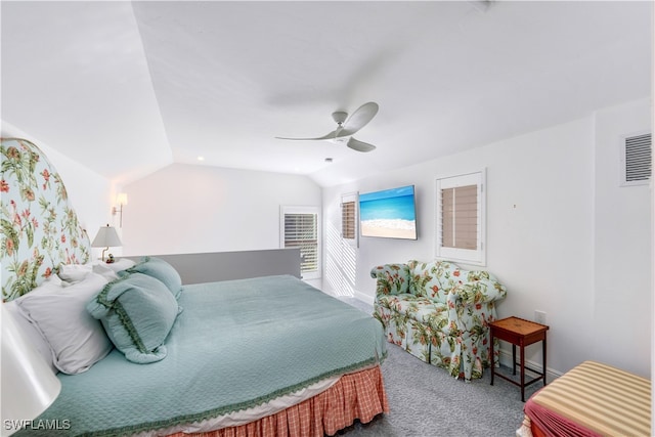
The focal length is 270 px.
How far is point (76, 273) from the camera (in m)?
1.910
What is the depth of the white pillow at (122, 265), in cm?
269.6
